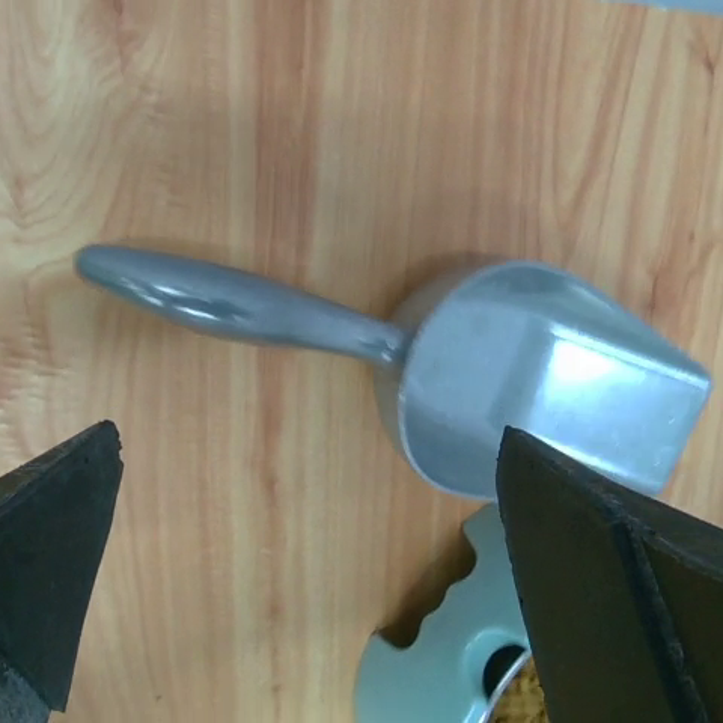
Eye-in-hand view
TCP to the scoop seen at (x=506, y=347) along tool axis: 3 in
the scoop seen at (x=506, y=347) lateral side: Right
